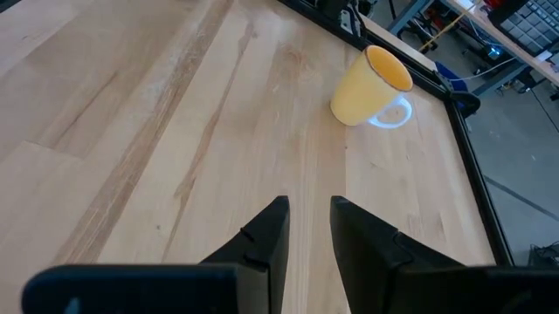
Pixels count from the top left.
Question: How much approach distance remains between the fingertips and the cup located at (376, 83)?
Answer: 29.0 centimeters

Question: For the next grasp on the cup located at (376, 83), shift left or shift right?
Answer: Right

